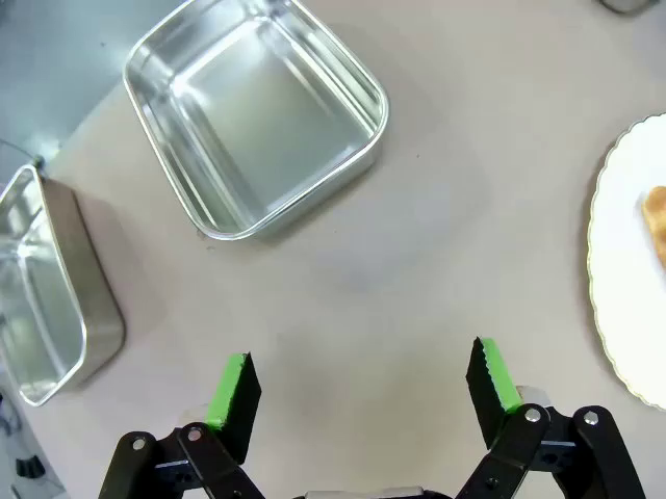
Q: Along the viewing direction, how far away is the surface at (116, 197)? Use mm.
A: Roughly 276 millimeters
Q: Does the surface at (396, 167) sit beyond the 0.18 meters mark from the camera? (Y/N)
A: Y
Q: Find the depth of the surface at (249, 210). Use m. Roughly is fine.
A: Roughly 0.25 meters
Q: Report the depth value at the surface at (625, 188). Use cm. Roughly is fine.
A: Roughly 20 centimeters
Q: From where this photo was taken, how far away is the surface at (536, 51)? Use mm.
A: Roughly 227 millimeters
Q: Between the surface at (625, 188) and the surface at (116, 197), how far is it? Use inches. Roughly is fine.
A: Roughly 15 inches
